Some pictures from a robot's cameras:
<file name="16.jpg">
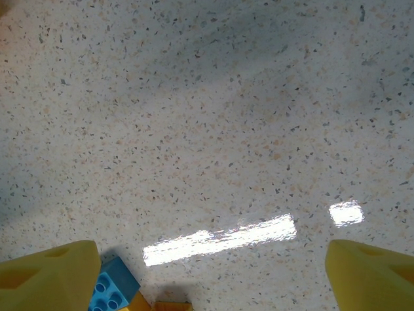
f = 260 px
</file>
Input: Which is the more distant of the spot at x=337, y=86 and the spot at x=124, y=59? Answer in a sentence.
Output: Comparing the spot at x=337, y=86 with the spot at x=124, y=59, the object at greater depth is the spot at x=124, y=59.
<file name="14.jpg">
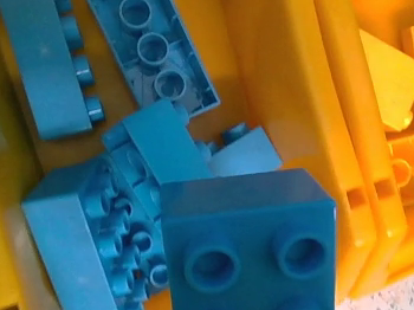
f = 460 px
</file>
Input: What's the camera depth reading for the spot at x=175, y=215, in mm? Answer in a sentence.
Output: The spot at x=175, y=215 lies at roughly 80 millimeters from the camera.
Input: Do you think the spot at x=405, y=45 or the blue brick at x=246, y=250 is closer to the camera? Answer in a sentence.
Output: Of the spot at x=405, y=45 and the blue brick at x=246, y=250, the lower depth value goes to the blue brick at x=246, y=250.
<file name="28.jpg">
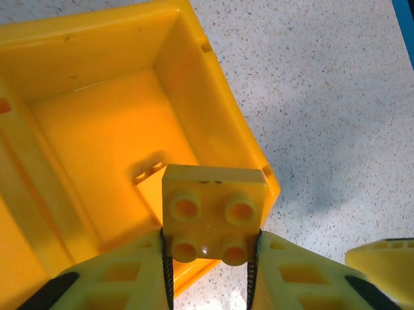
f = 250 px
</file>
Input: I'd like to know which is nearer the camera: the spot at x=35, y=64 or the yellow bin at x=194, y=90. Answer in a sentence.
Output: Between the spot at x=35, y=64 and the yellow bin at x=194, y=90, the one closer to the camera is the spot at x=35, y=64.
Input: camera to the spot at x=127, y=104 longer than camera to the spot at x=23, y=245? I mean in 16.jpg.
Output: nope
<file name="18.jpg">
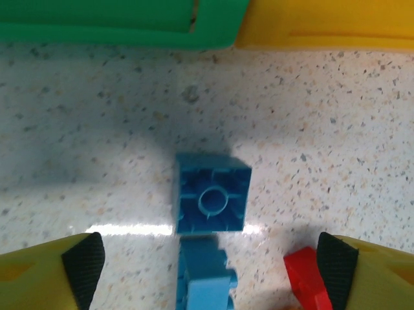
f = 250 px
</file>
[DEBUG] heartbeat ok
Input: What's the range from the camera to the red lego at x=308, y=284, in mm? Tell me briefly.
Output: The red lego at x=308, y=284 sits 136 millimeters from the camera.
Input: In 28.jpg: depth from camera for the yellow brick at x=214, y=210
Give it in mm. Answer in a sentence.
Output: The image puts the yellow brick at x=214, y=210 at a depth of 80 millimeters.
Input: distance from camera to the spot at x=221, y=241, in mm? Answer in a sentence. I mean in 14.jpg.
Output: The distance from the camera to the spot at x=221, y=241 is 78 millimeters.
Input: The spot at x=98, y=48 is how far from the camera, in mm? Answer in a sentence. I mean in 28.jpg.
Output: Measured from the camera, the spot at x=98, y=48 is 146 millimeters away.
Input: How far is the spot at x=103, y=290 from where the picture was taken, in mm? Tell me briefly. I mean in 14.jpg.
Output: The depth at the spot at x=103, y=290 is 162 millimeters.
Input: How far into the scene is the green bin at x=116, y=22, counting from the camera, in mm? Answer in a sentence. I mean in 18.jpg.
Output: The image puts the green bin at x=116, y=22 at a depth of 75 millimeters.
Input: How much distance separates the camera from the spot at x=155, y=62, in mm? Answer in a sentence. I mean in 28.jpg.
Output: Measured from the camera, the spot at x=155, y=62 is 203 millimeters away.
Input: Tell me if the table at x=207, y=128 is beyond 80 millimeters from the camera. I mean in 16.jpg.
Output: yep
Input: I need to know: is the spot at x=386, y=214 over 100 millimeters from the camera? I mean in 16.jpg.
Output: yep
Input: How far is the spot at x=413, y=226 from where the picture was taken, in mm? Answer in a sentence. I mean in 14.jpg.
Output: The image puts the spot at x=413, y=226 at a depth of 197 millimeters.
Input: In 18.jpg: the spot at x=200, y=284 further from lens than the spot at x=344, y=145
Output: nope
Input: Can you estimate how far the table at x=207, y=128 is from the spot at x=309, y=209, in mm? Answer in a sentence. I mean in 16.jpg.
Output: The Euclidean distance from the spot at x=309, y=209 to the table at x=207, y=128 measures 84 millimeters.
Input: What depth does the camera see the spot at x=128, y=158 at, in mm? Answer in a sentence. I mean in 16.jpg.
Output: The range from the camera to the spot at x=128, y=158 is 184 millimeters.
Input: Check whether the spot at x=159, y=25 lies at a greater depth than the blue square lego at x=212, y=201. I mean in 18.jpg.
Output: nope
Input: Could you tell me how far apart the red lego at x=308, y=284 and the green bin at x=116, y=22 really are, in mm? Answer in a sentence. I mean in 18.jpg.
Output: The Euclidean distance from the red lego at x=308, y=284 to the green bin at x=116, y=22 measures 152 millimeters.
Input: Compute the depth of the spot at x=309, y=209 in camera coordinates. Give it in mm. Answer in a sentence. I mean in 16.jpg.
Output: The distance between the camera and the spot at x=309, y=209 comes out to 165 millimeters.
